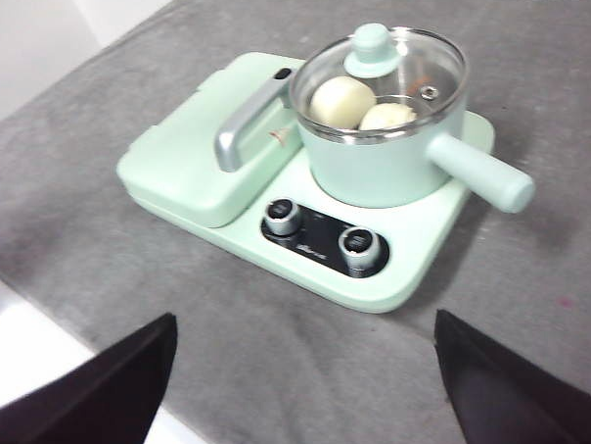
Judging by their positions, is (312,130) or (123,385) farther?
(312,130)

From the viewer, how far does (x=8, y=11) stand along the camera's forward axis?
51.05 inches

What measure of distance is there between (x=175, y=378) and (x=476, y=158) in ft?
1.053

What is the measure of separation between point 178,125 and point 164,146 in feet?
0.117

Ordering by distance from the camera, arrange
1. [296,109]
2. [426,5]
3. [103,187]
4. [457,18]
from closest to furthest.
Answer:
[296,109] < [103,187] < [457,18] < [426,5]

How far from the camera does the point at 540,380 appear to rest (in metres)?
0.083

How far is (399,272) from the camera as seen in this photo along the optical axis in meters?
0.362

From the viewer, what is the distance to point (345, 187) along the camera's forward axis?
1.324 ft

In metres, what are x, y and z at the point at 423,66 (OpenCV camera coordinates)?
(0.118, -0.144, 0.406)

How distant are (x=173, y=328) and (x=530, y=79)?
59.1 centimetres

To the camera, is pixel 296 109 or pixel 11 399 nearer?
pixel 296 109

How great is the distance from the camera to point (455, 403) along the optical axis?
0.109 meters

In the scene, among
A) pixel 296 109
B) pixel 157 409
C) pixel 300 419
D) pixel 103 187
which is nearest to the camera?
pixel 157 409

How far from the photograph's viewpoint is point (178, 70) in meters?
0.795

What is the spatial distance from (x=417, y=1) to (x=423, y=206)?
0.526 metres

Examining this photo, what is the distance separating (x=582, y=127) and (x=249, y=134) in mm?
372

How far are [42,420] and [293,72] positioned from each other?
17.23 inches

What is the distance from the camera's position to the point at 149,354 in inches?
4.08

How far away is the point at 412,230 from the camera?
386 mm

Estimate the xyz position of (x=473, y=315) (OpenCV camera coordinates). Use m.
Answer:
(0.154, 0.081, 0.381)

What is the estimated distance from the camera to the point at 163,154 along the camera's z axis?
0.485m

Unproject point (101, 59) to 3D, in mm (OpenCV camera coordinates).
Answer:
(-390, -327, 900)

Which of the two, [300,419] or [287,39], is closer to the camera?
[300,419]
